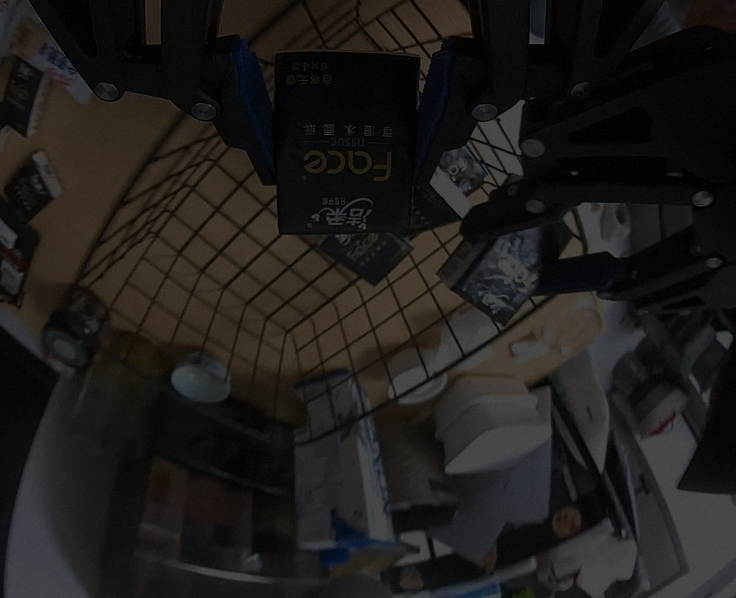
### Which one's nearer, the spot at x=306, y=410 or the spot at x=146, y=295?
spot at x=146, y=295

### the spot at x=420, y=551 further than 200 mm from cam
Yes

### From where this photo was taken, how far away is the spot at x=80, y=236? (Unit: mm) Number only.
230

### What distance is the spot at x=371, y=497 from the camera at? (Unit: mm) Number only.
273

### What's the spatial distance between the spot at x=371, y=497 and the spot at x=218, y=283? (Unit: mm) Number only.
239

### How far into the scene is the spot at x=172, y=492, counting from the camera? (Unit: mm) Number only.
253

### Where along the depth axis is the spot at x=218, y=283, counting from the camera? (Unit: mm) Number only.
287

